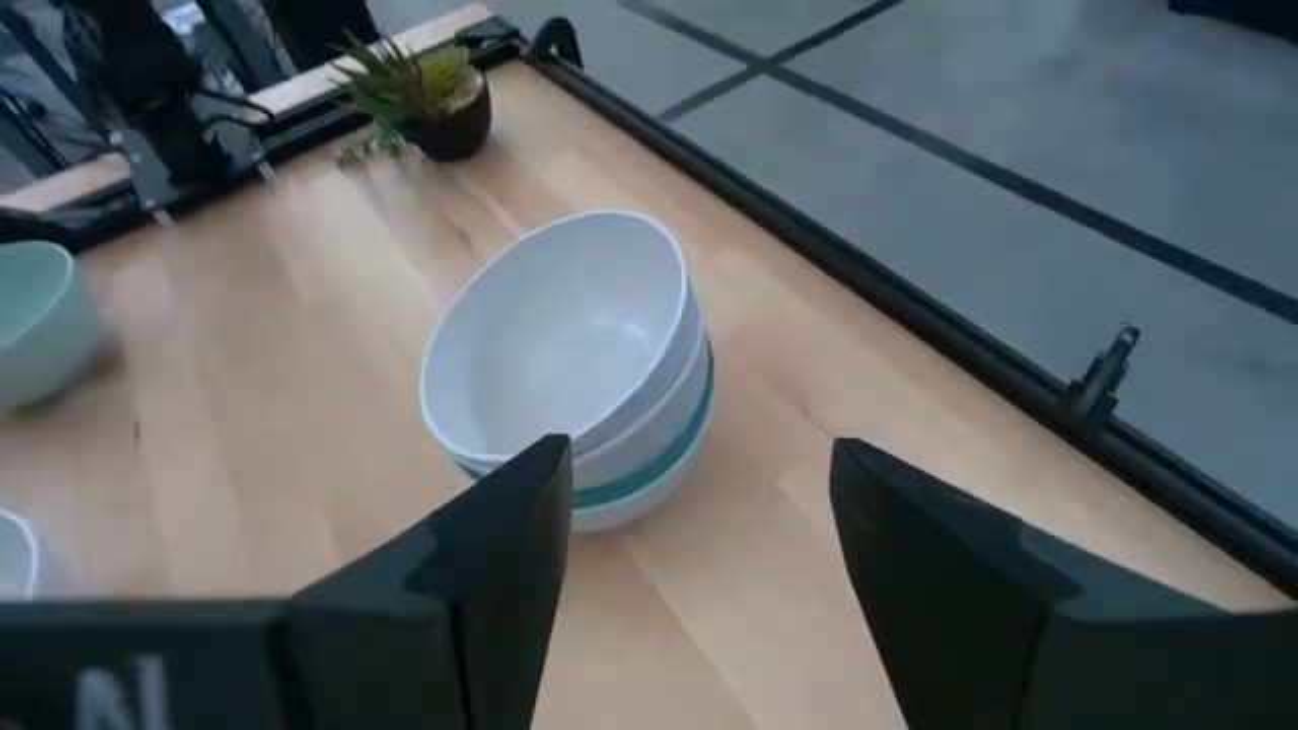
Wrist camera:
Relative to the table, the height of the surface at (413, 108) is 0.067 m.
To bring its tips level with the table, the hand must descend 0.259 m.
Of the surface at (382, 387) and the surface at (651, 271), the surface at (651, 271) is higher.
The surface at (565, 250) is 0.115 m above the table.
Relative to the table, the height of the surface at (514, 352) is 0.079 m.
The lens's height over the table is 0.356 m.
